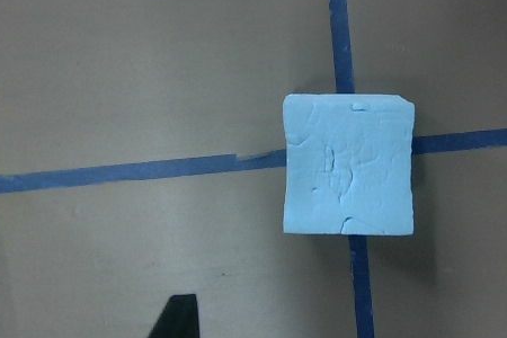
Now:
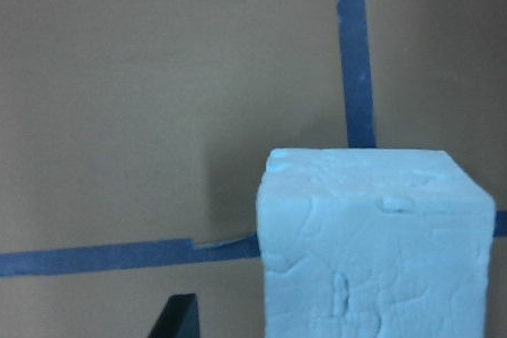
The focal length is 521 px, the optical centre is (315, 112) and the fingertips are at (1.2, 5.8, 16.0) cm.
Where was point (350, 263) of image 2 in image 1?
[335, 139]
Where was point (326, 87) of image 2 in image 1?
[321, 56]
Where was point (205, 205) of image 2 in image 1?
[245, 134]
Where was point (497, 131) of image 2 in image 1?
[432, 82]
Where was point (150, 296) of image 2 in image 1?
[206, 194]
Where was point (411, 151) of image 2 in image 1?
[376, 95]
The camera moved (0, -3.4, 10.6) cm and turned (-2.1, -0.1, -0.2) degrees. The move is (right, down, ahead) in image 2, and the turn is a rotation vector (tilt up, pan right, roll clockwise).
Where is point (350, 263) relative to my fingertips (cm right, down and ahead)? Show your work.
Match in image 1: (335, 139)
Lens distortion: small
Corrected for the turn = (335, 139) rotated by (2.1, 0.1, 0.2) degrees = (336, 120)
Shift in y = 120 − 263 = -143 px
Pixels from centre = 120 − 112 = 8 px
Depth = (focal length × move down − pixels from centre × move ahead) / shift = (521 × (-3.4) − 8 × 10.6) / (-143) = (-1771.4 − 84.8) / (-143) = -1856.2 / (-143) = 13.0 cm
Right of the camera = (x − centre x) × depth / focal length = (350 − 315) × 13.0 / 521 = 0.9 cm
Down from the camera = (y − centre y) × depth / focal length = (263 − 112) × 13.0 / 521 = 3.8 cm
Offset = (right, down, depth) − fingertips = (0.9, 3.8, 13.0) − (1.2, 5.8, 16.0) = (-0.3, -2.0, -3.0) cm
If I closed now, would that point be between the fingertips? no
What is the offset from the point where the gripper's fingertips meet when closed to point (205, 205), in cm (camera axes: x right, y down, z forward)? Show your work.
Match in image 1: (245, 134)
Lens distortion: small
Corrected for the turn = (245, 134) rotated by (2.1, 0.1, 0.2) degrees = (246, 115)
Shift in y = 115 − 205 = -90 px
Pixels from centre = 115 − 112 = 3 px
Depth = (focal length × move down − pixels from centre × move ahead) / shift = (521 × (-3.4) − 3 × 10.6) / (-90) = (-1771.4 − 31.8) / (-90) = -1803.2 / (-90) = 20.0 cm
Right of the camera = (x − centre x) × depth / focal length = (205 − 315) × 20.0 / 521 = -4.2 cm
Down from the camera = (y − centre y) × depth / focal length = (205 − 112) × 20.0 / 521 = 3.6 cm
Offset = (right, down, depth) − fingertips = (-4.2, 3.6, 20.0) − (1.2, 5.8, 16.0) = (-5.4, -2.2, 4.0) cm
If I closed now, would that point be between the fingertips? no
